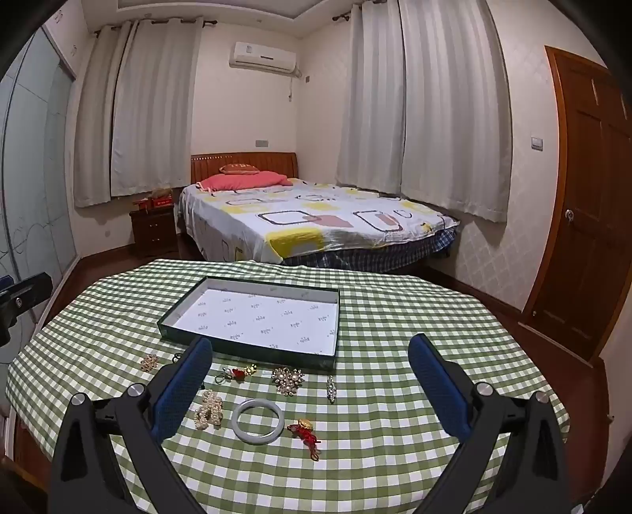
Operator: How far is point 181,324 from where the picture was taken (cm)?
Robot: About 44.1 centimetres.
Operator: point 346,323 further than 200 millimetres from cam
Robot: Yes.
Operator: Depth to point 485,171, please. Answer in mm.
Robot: About 1159 millimetres.
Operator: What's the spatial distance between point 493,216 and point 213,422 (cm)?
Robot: About 172.3 centimetres.
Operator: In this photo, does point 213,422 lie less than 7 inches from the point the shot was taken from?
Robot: No.
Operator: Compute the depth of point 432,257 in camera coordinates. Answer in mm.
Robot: About 1746 millimetres.
